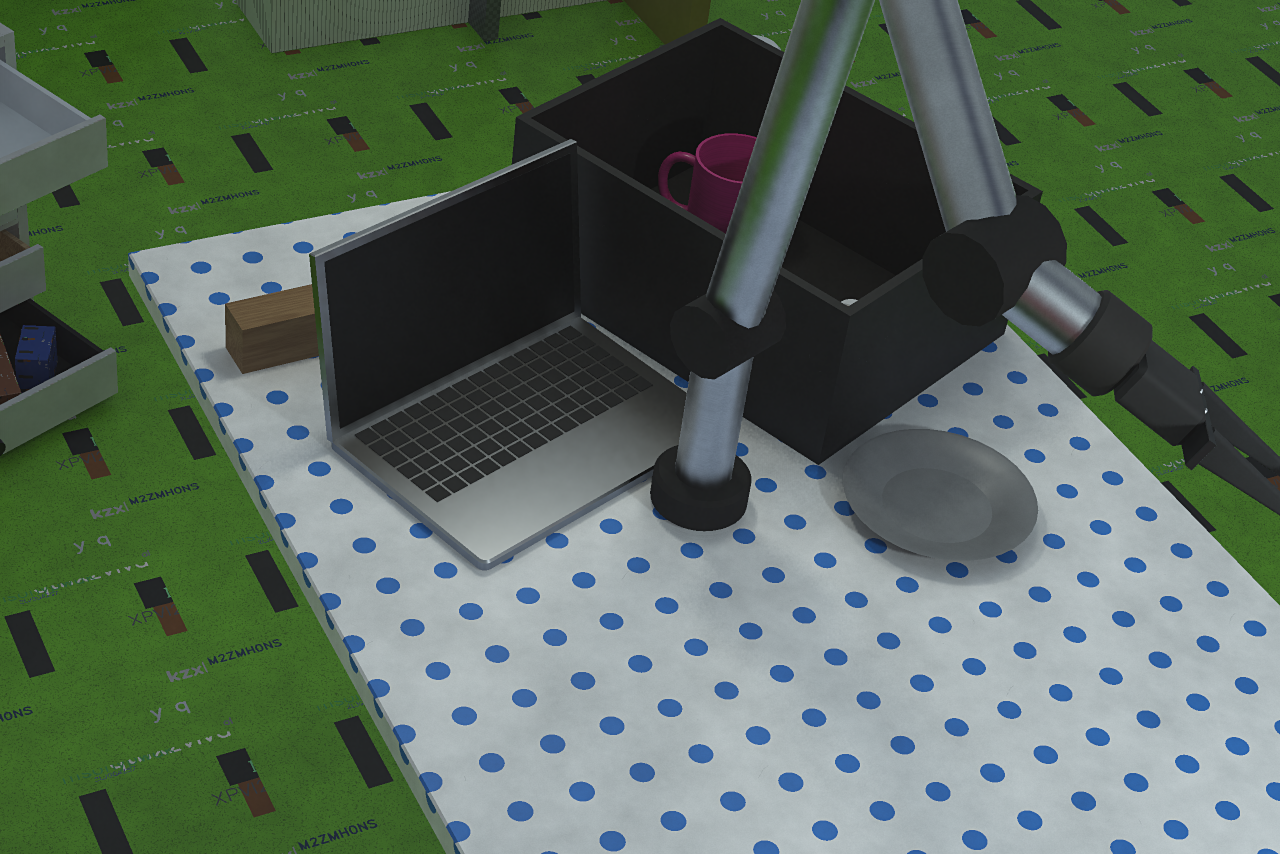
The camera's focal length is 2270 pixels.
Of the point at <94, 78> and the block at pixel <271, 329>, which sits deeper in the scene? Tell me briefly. That would be the point at <94, 78>.
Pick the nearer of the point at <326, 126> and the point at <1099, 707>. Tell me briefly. The point at <1099, 707> is closer.
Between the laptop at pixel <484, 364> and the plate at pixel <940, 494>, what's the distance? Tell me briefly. roughly 43cm
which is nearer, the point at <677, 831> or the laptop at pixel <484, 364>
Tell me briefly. That's the point at <677, 831>.
